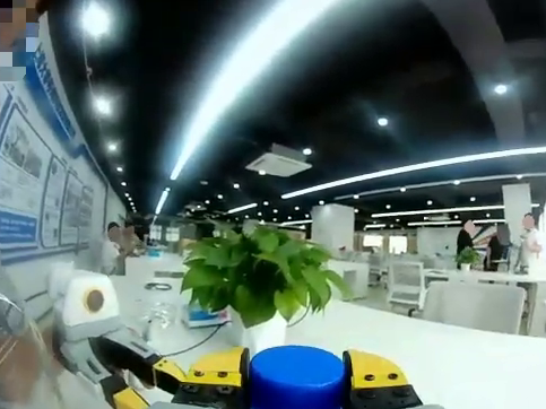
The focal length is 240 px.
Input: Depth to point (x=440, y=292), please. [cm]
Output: The depth is 77.0 centimeters.
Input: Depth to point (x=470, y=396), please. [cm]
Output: The depth is 20.8 centimeters.
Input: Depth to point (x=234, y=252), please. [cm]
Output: The depth is 48.5 centimeters.
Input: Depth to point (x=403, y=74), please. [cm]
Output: The depth is 199.0 centimeters.
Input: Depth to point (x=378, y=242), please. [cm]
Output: The depth is 495.4 centimeters.
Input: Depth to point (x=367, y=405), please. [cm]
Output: The depth is 5.0 centimeters.
